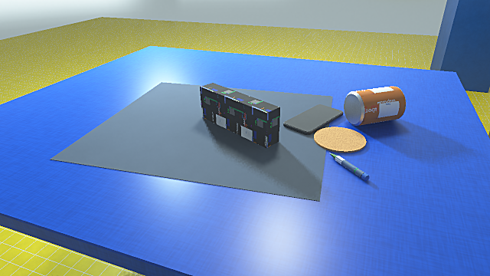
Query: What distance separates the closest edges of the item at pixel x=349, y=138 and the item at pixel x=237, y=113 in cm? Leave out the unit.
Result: 7
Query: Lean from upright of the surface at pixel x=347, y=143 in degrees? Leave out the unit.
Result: 90
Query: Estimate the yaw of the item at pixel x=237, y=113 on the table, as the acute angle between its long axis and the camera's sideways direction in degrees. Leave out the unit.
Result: 46
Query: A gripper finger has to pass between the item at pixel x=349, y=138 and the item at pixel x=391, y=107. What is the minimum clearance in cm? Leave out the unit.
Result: 2
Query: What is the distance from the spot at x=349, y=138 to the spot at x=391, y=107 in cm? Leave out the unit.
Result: 12
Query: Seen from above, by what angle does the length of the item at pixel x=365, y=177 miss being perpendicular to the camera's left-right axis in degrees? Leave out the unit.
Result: 28
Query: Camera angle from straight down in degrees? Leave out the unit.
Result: 62
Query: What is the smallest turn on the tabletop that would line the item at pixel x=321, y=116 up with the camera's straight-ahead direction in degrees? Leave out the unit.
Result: 45
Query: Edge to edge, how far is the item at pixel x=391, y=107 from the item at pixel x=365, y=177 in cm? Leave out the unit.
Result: 13
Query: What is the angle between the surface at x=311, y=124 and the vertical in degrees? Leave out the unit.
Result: 90
